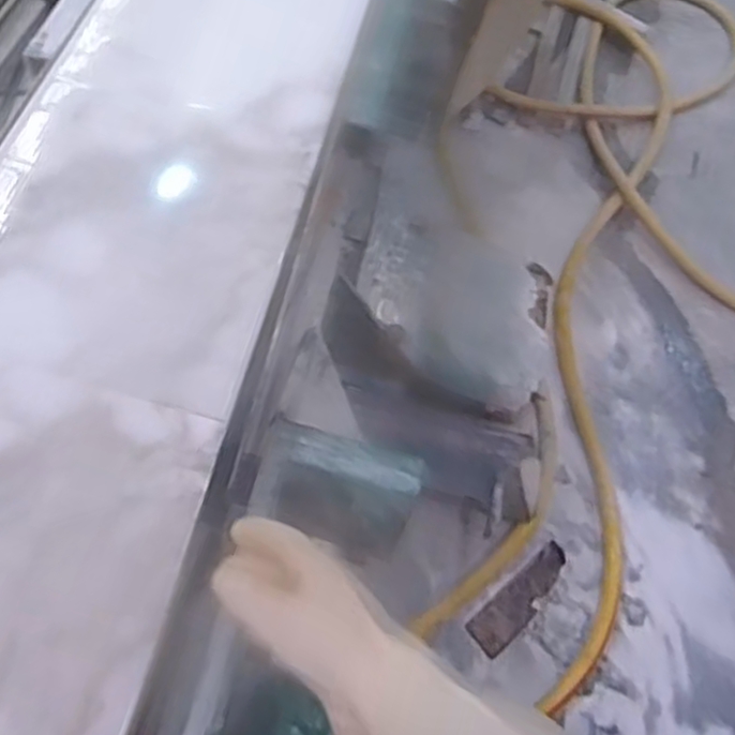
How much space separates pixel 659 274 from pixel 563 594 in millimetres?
665

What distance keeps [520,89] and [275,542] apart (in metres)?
1.533

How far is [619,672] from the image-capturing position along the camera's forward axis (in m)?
1.360

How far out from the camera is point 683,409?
154.8 cm

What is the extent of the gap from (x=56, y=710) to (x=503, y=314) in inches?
30.40

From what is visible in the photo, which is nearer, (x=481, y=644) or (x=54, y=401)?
(x=54, y=401)

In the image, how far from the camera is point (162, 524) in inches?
23.59

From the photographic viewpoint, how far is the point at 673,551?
146.0 centimetres

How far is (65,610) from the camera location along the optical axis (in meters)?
0.573

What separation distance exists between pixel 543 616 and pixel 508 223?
76.0 cm

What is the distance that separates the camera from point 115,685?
563mm

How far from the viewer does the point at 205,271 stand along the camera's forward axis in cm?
68.8

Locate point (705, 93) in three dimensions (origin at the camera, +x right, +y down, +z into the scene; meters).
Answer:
(0.789, -0.653, 1.830)

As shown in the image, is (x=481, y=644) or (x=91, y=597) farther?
(x=481, y=644)

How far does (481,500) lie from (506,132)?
0.946 m

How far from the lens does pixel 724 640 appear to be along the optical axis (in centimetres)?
145.1

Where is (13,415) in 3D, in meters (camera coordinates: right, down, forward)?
(-0.272, 0.032, 0.609)

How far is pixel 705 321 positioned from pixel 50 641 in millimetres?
1394

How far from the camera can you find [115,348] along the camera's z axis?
634mm

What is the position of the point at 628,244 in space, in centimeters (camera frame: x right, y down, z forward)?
(53.8, -27.1, 168.2)
